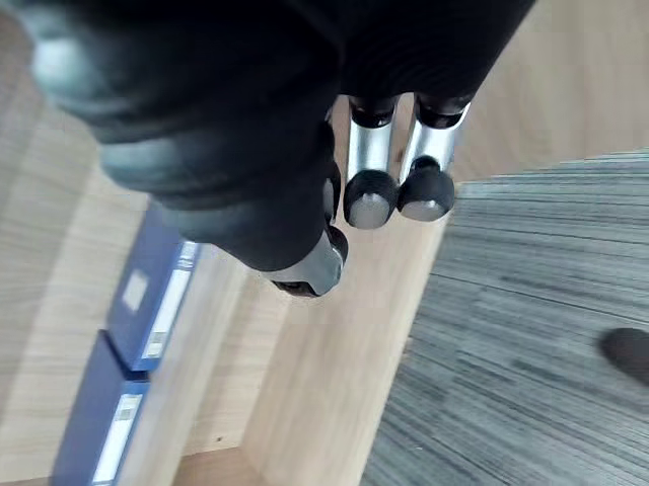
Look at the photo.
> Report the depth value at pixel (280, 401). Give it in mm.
798 mm.
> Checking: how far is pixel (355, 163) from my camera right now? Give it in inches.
5.1 in.
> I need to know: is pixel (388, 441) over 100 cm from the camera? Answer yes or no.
No.
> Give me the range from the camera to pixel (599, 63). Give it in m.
0.344 m.
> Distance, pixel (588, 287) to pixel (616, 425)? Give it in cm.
20.9 cm.
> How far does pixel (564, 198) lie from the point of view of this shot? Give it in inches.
22.1 in.
